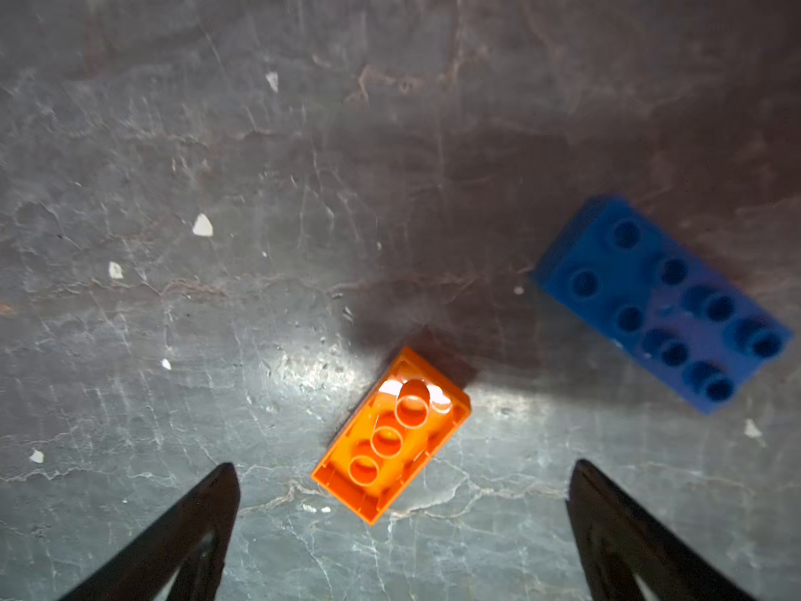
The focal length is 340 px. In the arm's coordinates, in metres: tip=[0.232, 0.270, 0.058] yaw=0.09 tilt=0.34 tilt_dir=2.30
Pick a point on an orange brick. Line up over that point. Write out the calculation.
Orange brick: pixel (413, 409)
Spot straight below the gripper: (412, 421)
Gap right in the image ≈ -0.001 m
Gap up in the image ≈ 0.002 m
Image right, in the arm's axes = (cos(yaw), sin(yaw)) = (cos(0.09), sin(0.09)) = (0.996, 0.090)
Image up, in the arm's axes = (-sin(yaw), cos(yaw)) = (-0.090, 0.996)
Move = gap right × image right + gap up × image up = -0.001 × (0.996, 0.090) + 0.002 × (-0.090, 0.996) = (-0.001, 0.002) m
Target = tip + move = (0.232, 0.270) + (-0.001, 0.002) = (0.231, 0.272) m
Length of the move = √((-0.001)² + 0.002²) = 0.002 m
Lined up before moving (within 0.02 m)? 0.002 < 0.02, so yes
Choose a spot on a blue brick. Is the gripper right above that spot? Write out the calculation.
Blue brick: pixel (697, 332)
Spot straight below the gripper: (412, 421)
Gap right in the image ≈ 0.084 m
Gap up in the image ≈ 0.039 m
Image right, in the arm's axes = (cos(yaw), sin(yaw)) = (cos(0.09), sin(0.09)) = (0.996, 0.090)
Image up, in the arm's axes = (-sin(yaw), cos(yaw)) = (-0.090, 0.996)
Move = gap right × image right + gap up × image up = 0.084 × (0.996, 0.090) + 0.039 × (-0.090, 0.996) = (0.080, 0.046) m
Target = tip + move = (0.232, 0.270) + (0.080, 0.046) = (0.312, 0.316) m
Length of the move = √(0.080² + 0.046²) = 0.092 m
Lined up (within 0.02 m)? 0.092 ≥ 0.02, so no
